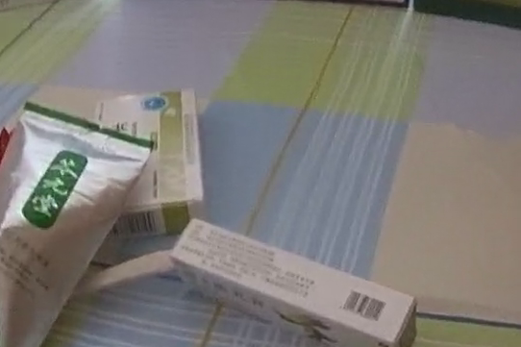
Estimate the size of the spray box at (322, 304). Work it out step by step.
True span ≈ 12.8 cm
Opposite edges: (173, 248), (412, 338)
Apparent span = sqrt((412 - 173)^2 + (338 - 248)^2) = 255 px
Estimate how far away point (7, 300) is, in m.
0.344
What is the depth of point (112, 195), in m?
0.395
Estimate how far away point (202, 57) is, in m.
0.576
